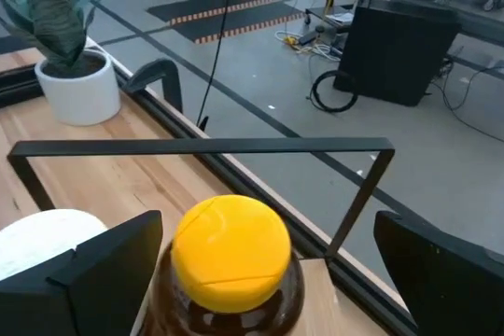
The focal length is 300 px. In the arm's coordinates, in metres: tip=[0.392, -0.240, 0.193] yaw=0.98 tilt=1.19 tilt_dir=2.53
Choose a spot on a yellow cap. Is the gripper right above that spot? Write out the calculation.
Yellow cap: pixel (231, 243)
Where the gripper would land: (269, 242)
Gap right in the picture ~ -0.014 m
Gap up in the picture ~ 0.000 m
Picture right, in the arm's axes = (cos(yaw), sin(yaw)) = (cos(0.98), sin(0.98)) = (0.557, 0.830)
Picture up, in the arm's axes = (-sin(yaw), cos(yaw)) = (-0.830, 0.557)
Move = gap right * picture right + gap up * picture up = -0.014 * (0.557, 0.830) + 0.000 * (-0.830, 0.557) = (-0.008, -0.012) m
Goal = tip + move = (0.392, -0.240) + (-0.008, -0.012) = (0.384, -0.252) m
Length of the move = sqrt((-0.008)**2 + (-0.012)**2) = 0.014 m
Lined up (within 0.02 m)? 0.014 < 0.02, so yes
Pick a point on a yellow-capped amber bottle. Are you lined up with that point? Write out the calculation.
Yellow-capped amber bottle: pixel (228, 285)
Where the gripper would land: (269, 242)
Gap right in the picture ~ -0.015 m
Gap up in the picture ~ -0.015 m
Picture right, in the arm's axes = (cos(yaw), sin(yaw)) = (cos(0.98), sin(0.98)) = (0.557, 0.830)
Picture up, in the arm's axes = (-sin(yaw), cos(yaw)) = (-0.830, 0.557)
Move = gap right * picture right + gap up * picture up = -0.015 * (0.557, 0.830) + (-0.015) * (-0.830, 0.557) = (0.004, -0.021) m
Goal = tip + move = (0.392, -0.240) + (0.004, -0.021) = (0.396, -0.261) m
Length of the move = sqrt(0.004**2 + (-0.021)**2) = 0.021 m
Lined up (within 0.02 m)? 0.021 >= 0.02, so no
